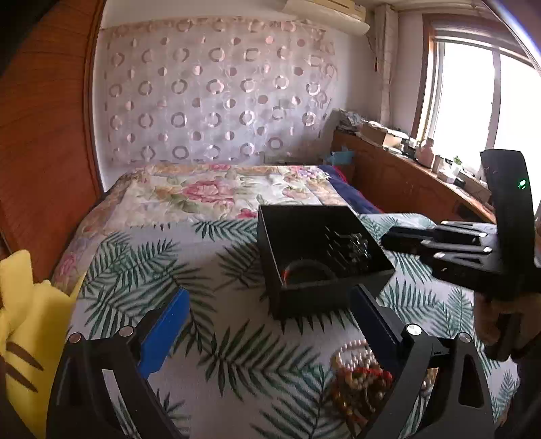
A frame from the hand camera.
As the crow flies, the cluttered wooden cabinet at pixel (406, 178) to point (335, 220) is 55.3 inches.
Comparing the floral quilt at pixel (220, 192) with the cluttered wooden cabinet at pixel (406, 178), the nearer to the camera is the floral quilt.
The segment joining the floral quilt at pixel (220, 192) and the black open box at pixel (314, 257) has a length of 33.1 inches.
